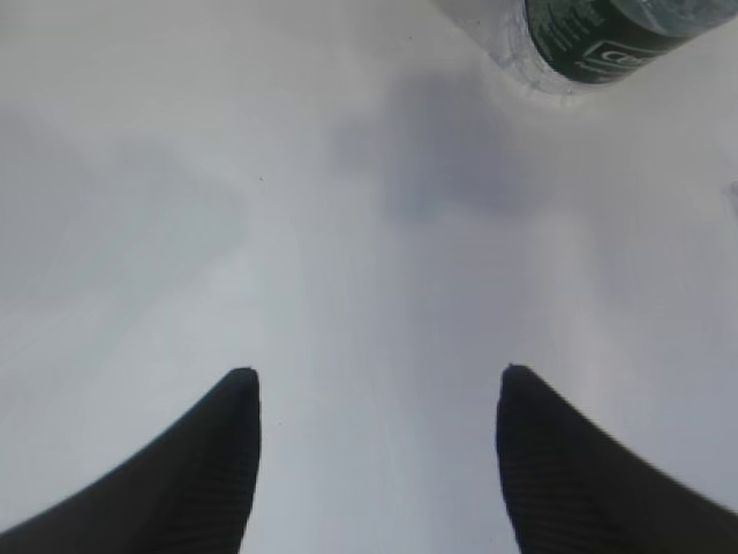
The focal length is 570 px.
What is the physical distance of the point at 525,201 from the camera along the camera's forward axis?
254mm

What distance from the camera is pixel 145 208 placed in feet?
0.783

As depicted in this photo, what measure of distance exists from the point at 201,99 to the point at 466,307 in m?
0.145

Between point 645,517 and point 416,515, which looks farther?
point 416,515

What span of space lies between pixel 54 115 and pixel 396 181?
0.144 metres

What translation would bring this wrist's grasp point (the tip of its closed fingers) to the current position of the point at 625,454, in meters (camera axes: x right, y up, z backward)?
(0.036, 0.003, 0.035)

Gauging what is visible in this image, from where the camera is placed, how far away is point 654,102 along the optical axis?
0.259 m

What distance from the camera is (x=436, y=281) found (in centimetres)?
25.1

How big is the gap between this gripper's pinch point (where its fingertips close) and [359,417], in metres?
0.134

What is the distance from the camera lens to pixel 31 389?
0.236m

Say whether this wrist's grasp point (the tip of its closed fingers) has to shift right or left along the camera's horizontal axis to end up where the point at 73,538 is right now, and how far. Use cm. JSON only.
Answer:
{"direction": "left", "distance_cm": 3.5}

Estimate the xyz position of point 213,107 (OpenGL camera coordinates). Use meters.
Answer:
(-0.066, 0.064, -0.241)

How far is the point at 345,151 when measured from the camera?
0.807ft

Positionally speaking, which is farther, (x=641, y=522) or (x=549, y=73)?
(x=549, y=73)

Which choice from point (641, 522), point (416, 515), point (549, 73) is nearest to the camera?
point (641, 522)

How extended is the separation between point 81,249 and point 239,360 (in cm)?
7.9

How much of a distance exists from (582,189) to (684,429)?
120mm

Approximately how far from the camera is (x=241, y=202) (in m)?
0.242

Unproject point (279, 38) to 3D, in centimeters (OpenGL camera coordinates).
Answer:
(-3.8, 9.4, -24.3)

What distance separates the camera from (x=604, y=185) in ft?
0.845

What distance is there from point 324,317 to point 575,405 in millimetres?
120

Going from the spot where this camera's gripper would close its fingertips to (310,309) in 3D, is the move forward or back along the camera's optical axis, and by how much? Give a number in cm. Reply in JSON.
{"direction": "forward", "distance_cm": 12.5}

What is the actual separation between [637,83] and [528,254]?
92mm

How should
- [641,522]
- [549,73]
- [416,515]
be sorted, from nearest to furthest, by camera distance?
[641,522]
[549,73]
[416,515]

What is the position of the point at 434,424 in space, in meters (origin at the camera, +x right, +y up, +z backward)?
(0.029, -0.073, -0.252)

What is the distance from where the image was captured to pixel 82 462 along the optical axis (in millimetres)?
238
